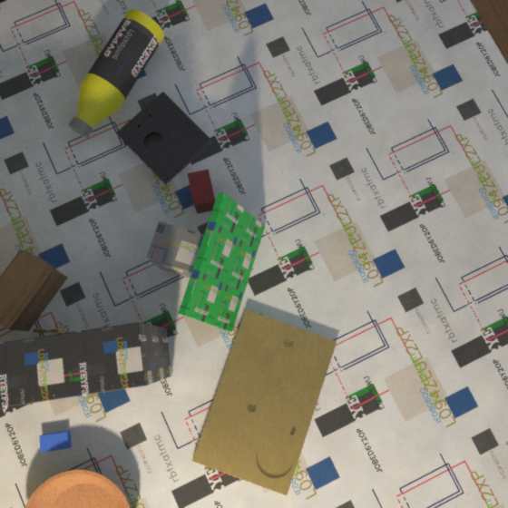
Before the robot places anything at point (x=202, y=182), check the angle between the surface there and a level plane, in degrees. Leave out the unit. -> 0
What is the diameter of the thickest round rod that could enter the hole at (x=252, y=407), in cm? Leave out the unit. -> 1.1
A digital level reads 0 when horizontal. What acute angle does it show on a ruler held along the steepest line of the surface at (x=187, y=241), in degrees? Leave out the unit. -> 0
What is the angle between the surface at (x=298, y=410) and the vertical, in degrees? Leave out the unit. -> 90
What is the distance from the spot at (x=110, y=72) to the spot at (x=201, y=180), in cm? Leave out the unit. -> 19.0
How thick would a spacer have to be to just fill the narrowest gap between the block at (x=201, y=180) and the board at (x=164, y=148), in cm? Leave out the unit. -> 2.2
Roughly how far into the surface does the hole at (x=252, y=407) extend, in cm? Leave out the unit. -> 0.6
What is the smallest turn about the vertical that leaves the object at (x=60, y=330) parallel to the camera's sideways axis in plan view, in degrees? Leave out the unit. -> 0
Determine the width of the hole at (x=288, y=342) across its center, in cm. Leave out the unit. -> 1.2
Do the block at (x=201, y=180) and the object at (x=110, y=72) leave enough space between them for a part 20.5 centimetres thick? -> Nope
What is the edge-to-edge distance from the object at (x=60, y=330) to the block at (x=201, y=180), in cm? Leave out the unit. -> 23.2
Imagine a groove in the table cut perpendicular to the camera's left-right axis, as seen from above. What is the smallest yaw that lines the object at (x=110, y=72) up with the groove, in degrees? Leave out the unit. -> 27
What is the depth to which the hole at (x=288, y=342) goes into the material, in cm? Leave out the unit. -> 0.5
